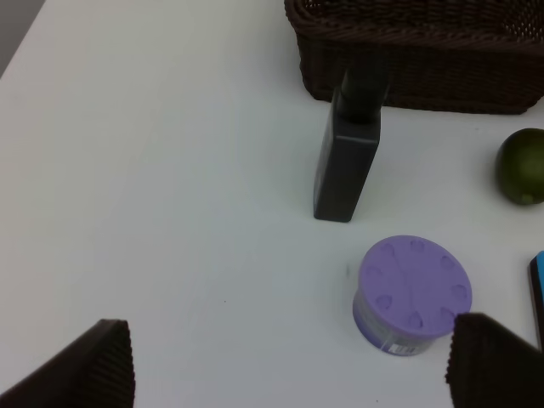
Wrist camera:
Does the purple-lidded tub at (414,293) appear on the left or right relative to the tool tip?

right

remaining TCP advance to the purple-lidded tub at (414,293) (cm)?

19.3

